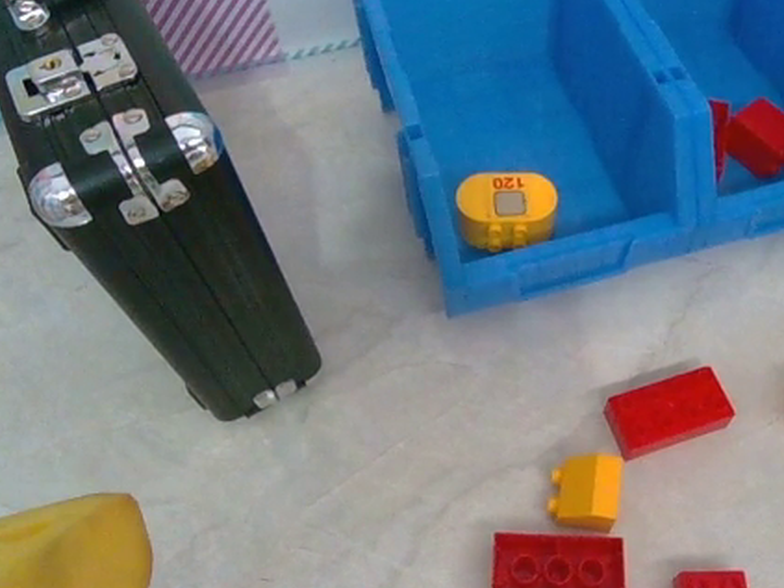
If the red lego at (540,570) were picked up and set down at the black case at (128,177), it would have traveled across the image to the left.
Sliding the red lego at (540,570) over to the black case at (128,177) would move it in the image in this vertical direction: up.
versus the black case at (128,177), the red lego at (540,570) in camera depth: farther
